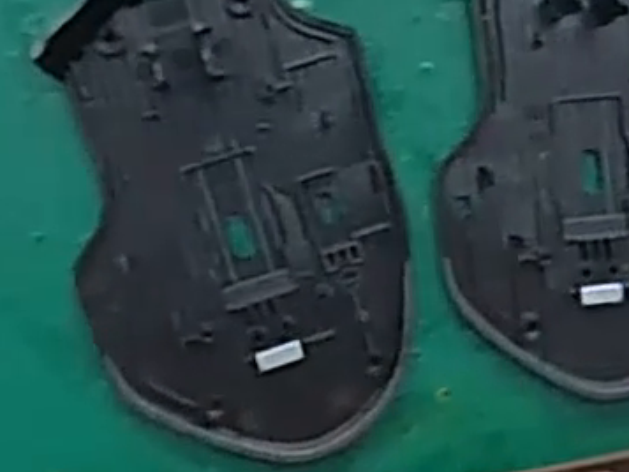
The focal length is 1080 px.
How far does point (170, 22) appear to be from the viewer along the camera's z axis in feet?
0.817

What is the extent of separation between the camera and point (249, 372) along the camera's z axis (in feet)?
0.846

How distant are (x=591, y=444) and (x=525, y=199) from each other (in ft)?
0.213

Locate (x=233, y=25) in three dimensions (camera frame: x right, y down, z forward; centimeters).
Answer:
(-1.9, -4.9, 25.0)

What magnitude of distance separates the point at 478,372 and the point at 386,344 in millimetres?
26

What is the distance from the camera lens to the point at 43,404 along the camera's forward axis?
0.260 m

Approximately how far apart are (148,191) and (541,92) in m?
0.096

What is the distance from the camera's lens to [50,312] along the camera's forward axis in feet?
0.845

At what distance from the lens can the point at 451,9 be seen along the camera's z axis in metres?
0.255

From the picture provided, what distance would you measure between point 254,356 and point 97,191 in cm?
5.3

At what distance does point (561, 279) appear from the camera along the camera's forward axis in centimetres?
26.1

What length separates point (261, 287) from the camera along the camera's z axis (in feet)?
0.841

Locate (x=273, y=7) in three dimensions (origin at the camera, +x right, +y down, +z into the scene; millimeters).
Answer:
(-9, -53, 249)

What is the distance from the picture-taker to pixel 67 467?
10.31 inches

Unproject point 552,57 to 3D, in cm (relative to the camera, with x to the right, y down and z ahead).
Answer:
(5.8, -4.3, 25.7)

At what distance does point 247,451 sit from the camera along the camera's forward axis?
261mm

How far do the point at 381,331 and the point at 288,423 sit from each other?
3.1 cm
